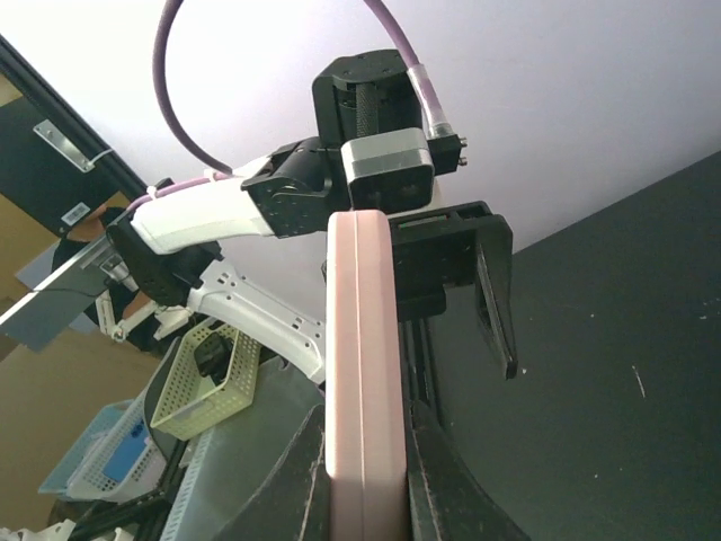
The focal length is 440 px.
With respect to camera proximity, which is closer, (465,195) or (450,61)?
(450,61)

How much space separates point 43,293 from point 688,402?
1.008m

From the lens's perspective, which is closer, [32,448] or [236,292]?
[236,292]

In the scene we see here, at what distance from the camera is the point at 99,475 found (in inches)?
44.69

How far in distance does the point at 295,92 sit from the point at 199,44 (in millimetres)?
155

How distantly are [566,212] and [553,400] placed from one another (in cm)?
39.8

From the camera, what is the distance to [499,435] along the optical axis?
518mm

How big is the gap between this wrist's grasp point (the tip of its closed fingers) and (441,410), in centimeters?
53.7

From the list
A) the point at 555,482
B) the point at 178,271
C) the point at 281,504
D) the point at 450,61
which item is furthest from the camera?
the point at 450,61

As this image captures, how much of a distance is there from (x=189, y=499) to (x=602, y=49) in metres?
0.984

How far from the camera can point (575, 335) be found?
55.8 cm

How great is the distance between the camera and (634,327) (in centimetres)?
51.7

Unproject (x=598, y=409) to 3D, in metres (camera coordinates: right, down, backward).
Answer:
(0.261, 0.148, -0.470)

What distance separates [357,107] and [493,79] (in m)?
0.485

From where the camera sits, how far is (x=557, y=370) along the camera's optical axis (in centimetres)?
53.6

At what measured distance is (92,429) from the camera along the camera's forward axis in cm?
139.5

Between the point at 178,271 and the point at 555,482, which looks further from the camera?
the point at 178,271

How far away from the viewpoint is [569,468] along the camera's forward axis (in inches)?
17.45

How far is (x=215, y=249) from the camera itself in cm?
54.3

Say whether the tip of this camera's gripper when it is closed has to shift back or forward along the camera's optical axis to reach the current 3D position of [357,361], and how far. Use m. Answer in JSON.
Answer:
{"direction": "back", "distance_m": 0.023}

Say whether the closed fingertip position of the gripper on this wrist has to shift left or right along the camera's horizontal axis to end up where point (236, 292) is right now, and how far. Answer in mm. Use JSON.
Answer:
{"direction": "left", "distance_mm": 148}

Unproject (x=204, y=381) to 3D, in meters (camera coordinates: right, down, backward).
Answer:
(-0.354, 0.256, -1.027)

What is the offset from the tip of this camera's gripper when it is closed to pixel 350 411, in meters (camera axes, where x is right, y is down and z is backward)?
(-0.004, -0.011, 0.027)

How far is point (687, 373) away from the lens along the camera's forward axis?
0.443 metres

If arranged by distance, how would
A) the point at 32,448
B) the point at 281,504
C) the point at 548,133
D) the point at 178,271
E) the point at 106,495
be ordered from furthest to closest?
the point at 32,448 > the point at 106,495 > the point at 548,133 > the point at 178,271 > the point at 281,504

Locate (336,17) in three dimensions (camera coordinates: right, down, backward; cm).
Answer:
(-2.8, -36.2, -62.4)

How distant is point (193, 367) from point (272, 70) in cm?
70.9
